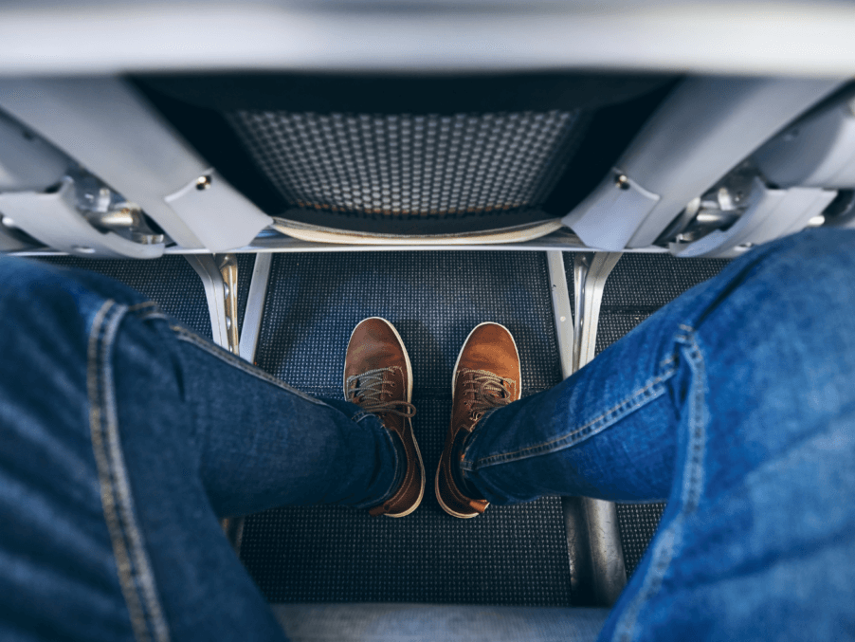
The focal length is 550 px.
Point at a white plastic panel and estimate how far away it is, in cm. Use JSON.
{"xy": [690, 153], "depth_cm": 41.4}
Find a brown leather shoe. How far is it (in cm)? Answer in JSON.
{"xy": [386, 400], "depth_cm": 82.8}
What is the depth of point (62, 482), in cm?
34.8
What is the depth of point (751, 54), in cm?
31.0
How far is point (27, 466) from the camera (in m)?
0.344
